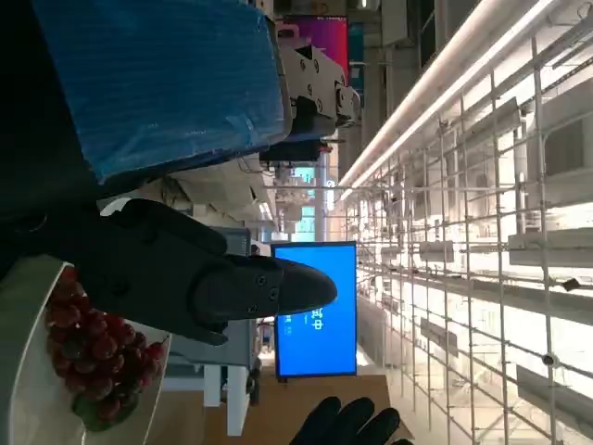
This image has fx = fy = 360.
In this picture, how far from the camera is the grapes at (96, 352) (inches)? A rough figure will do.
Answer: 12 inches
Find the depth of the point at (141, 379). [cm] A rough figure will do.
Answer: 34 centimetres
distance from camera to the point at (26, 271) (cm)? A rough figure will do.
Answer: 24 centimetres
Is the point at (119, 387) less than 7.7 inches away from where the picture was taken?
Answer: no
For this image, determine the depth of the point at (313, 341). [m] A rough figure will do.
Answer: 1.42 metres
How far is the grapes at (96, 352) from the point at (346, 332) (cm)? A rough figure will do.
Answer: 123 centimetres
